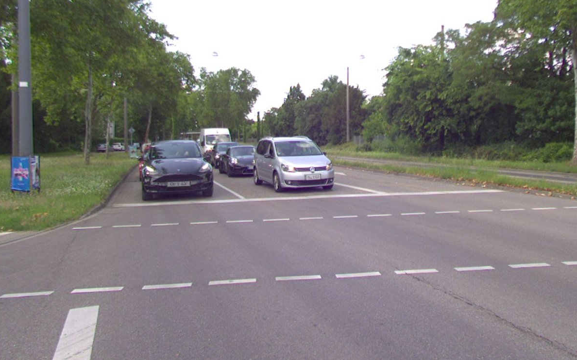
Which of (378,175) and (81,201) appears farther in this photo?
(378,175)

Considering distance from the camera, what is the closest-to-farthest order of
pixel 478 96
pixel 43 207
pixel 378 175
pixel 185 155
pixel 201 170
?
pixel 43 207
pixel 201 170
pixel 185 155
pixel 378 175
pixel 478 96

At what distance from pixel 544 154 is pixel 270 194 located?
2039 cm

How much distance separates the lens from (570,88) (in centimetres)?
2750

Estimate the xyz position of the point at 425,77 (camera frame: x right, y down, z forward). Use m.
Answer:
(9.50, -6.92, 32.71)

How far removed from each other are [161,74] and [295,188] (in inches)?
1296

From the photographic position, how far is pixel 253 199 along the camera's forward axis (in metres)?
13.1

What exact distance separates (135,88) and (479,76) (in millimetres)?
30554

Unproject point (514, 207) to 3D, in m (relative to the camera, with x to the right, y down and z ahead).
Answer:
(4.76, 0.57, 10.04)

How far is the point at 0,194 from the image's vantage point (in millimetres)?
14348

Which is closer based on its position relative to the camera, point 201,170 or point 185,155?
point 201,170

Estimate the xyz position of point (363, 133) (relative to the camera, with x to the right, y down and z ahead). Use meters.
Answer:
(9.25, -5.59, 59.13)

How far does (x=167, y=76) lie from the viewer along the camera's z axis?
43.1 metres

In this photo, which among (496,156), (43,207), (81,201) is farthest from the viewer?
(496,156)

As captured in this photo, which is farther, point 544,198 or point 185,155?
point 185,155

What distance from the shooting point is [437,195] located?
41.7 ft

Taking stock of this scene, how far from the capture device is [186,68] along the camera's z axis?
45.4 meters

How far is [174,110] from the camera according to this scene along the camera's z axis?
67287 millimetres

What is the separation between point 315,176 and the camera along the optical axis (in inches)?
542

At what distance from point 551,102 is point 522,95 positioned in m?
1.74

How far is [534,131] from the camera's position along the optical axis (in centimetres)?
2856

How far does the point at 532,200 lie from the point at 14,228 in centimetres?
1092

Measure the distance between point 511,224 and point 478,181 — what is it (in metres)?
6.83
